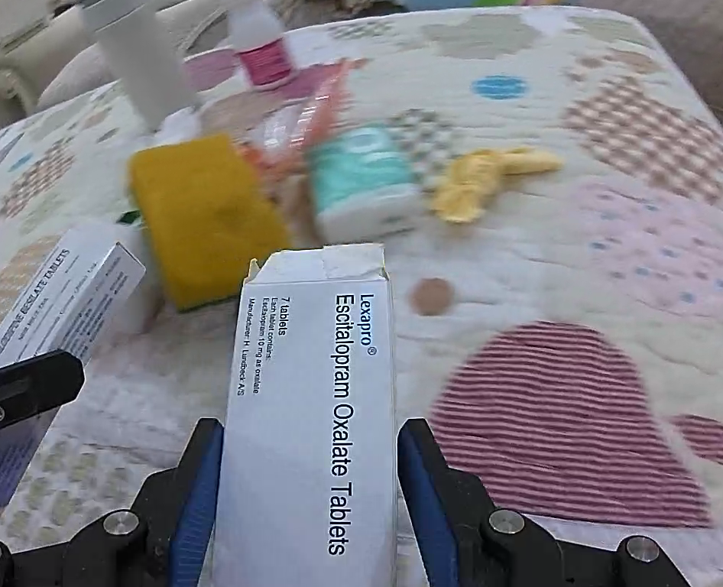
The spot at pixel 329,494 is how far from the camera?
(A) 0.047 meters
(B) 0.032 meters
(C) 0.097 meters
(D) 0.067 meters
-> C
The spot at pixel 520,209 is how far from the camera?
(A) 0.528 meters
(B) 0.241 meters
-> B
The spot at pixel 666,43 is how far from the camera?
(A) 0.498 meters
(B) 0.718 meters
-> B
